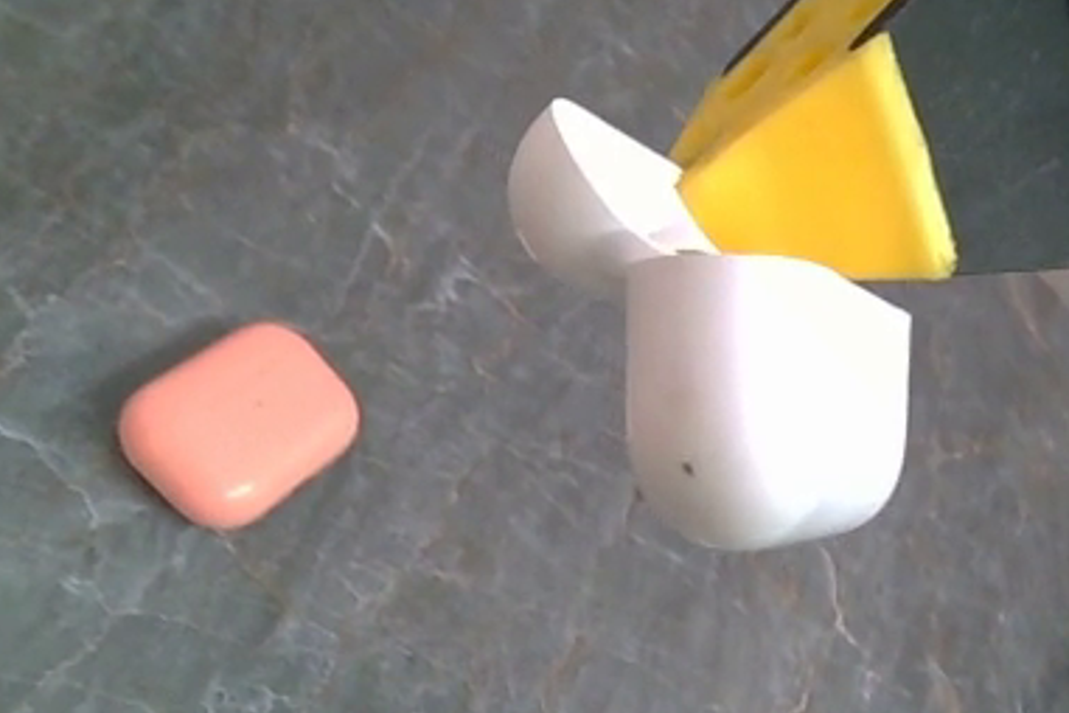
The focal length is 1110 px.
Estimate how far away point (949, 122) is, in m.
0.15
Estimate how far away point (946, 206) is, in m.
0.15
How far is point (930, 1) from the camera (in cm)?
14.8
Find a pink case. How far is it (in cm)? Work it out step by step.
Position in the image: (251, 416)
Edges: (157, 487), (321, 360)
Size in pixels = √((321 − 157)² + (487 − 360)²) = 207 px
Real size ≈ 5.6 cm
Depth = focal length × real size ÷ size in pixels = 1110 × 5.6 ÷ 207 = 30.0 cm
